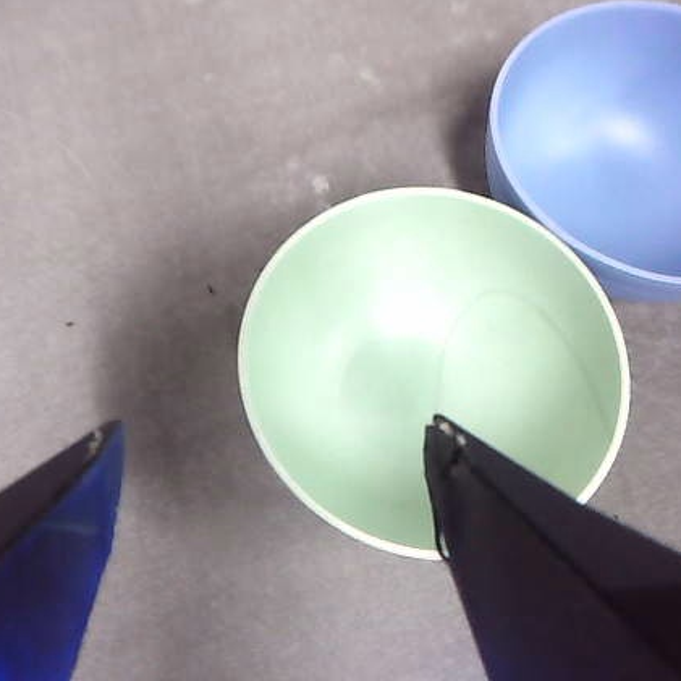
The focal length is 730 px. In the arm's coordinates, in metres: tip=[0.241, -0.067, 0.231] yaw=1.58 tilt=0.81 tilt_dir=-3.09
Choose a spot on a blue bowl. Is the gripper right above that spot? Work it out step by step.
Blue bowl: at (644, 149)
Where the gripper would land: (302, 585)
Offset right in the image ~ 0.186 m
Offset up in the image ~ 0.212 m
Image right, in the arm's axes = (cos(yaw), sin(yaw)) = (cos(1.58), sin(1.58)) = (-0.009, 1.000)
Image up, in the arm's axes = (-sin(yaw), cos(yaw)) = (-1.000, -0.009)
Move = offset right * image right + offset up * image up = 0.186 * (-0.009, 1.000) + 0.212 * (-1.000, -0.009) = (-0.214, 0.184) m
New position = tip + move = (0.241, -0.067) + (-0.214, 0.184) = (0.027, 0.117) m
Length of the move = sqrt((-0.214)**2 + 0.184**2) = 0.282 m
Lined up (within 0.02 m)? 0.282 >= 0.02, so no
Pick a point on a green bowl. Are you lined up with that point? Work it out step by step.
Green bowl: at (434, 364)
Where the gripper would land: (302, 585)
Offset right in the image ~ 0.067 m
Offset up in the image ~ 0.098 m
Image right, in the arm's axes = (cos(yaw), sin(yaw)) = (cos(1.58), sin(1.58)) = (-0.009, 1.000)
Image up, in the arm's axes = (-sin(yaw), cos(yaw)) = (-1.000, -0.009)
Move = offset right * image right + offset up * image up = 0.067 * (-0.009, 1.000) + 0.098 * (-1.000, -0.009) = (-0.099, 0.066) m
New position = tip + move = (0.241, -0.067) + (-0.099, 0.066) = (0.142, -0.001) m
Length of the move = sqrt((-0.099)**2 + 0.066**2) = 0.119 m
Lined up (within 0.02 m)? 0.119 >= 0.02, so no
